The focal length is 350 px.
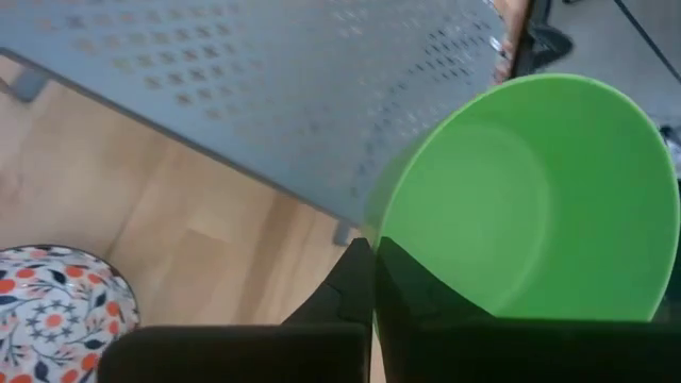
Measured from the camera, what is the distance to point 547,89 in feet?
0.39

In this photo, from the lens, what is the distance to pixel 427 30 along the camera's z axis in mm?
273

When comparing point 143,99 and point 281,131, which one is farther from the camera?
point 281,131

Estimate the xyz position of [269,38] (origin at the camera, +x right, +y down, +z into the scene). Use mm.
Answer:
(-42, -94, 208)

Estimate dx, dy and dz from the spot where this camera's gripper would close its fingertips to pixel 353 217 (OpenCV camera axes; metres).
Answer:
(-0.001, -0.003, 0.116)

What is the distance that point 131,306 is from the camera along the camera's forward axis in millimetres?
272

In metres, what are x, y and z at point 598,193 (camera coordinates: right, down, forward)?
(0.110, -0.001, 0.144)

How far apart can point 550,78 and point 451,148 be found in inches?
1.63

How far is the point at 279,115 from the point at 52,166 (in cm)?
20.8

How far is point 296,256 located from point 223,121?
20.6 centimetres

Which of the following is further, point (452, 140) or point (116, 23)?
point (116, 23)

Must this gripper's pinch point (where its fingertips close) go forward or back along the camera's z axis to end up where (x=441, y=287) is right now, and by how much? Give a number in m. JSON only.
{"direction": "back", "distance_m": 0.037}

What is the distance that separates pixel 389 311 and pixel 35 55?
189 mm

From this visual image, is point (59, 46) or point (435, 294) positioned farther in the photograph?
point (59, 46)

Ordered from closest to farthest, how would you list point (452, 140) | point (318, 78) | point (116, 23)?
point (452, 140) → point (116, 23) → point (318, 78)

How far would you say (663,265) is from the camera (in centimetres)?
12.8

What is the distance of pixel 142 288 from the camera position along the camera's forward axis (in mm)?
298

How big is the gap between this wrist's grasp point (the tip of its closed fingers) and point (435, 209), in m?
0.05

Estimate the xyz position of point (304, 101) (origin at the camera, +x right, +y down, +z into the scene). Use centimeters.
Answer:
(-2.1, -5.8, 21.6)

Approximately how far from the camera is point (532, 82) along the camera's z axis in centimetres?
11.4

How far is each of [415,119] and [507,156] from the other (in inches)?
4.66

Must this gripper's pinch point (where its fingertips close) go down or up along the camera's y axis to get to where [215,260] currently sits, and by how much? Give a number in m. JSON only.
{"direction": "down", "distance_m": 0.044}

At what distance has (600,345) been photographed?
3.5 cm

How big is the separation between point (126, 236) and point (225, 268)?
0.09m

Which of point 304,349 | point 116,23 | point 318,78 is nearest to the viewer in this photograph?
point 304,349

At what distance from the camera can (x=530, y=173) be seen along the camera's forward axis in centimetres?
15.3

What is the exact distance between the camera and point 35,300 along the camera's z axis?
0.26 metres
